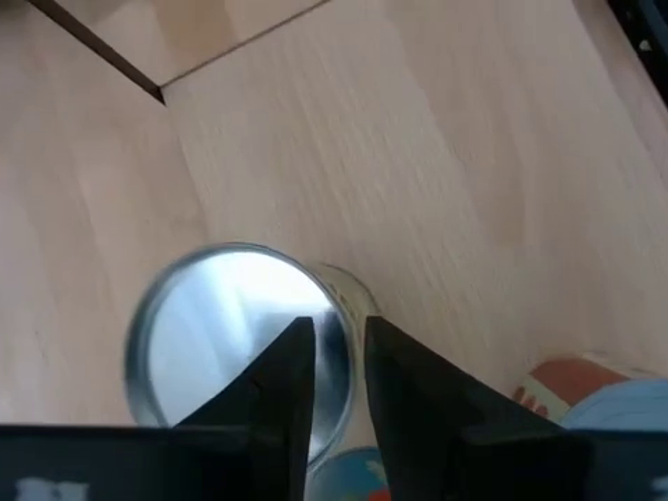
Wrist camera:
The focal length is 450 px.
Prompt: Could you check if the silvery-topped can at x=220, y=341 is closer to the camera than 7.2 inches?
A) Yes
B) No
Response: A)

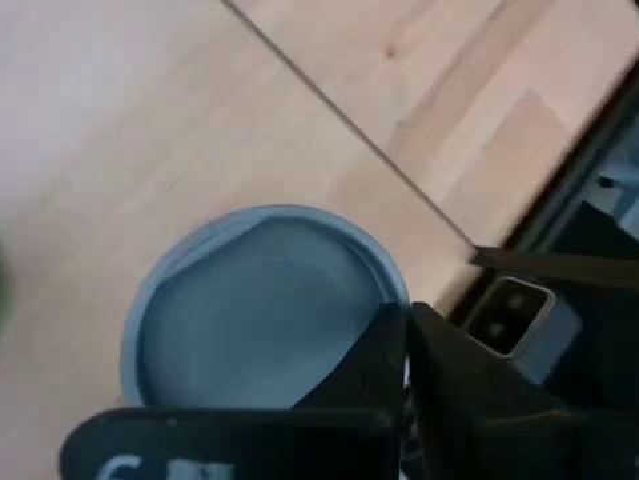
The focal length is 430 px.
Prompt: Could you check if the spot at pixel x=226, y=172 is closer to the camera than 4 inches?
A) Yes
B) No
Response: B)

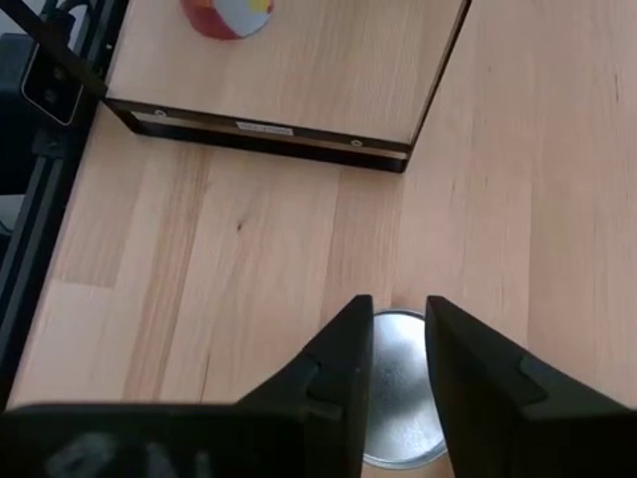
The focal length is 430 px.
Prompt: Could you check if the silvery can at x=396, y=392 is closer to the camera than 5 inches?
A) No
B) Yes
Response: A)

